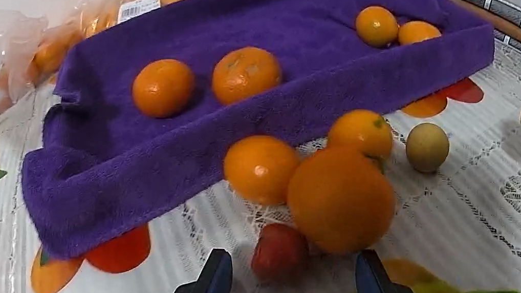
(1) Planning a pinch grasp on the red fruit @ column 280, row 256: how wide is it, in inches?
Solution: 0.8 inches
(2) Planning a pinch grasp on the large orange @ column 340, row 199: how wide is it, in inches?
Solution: 1.6 inches
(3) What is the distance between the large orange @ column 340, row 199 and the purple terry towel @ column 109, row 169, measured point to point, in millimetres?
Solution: 97 millimetres
